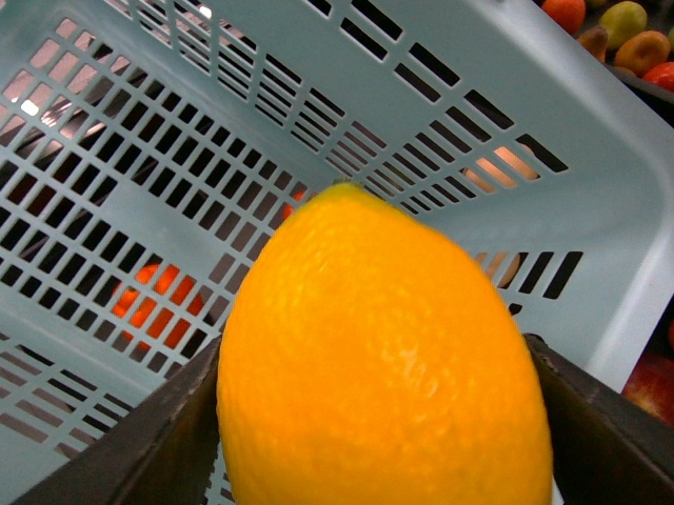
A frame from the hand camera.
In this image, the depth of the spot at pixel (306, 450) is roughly 6.1 cm.
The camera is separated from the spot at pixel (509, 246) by 22.2 cm.
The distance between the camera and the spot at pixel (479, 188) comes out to 23.0 cm.
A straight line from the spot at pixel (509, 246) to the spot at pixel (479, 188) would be 3.6 cm long.
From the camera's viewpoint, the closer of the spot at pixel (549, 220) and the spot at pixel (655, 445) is the spot at pixel (655, 445).
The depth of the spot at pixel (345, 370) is 6.2 cm.
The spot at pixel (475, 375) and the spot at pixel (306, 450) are 2.8 cm apart.
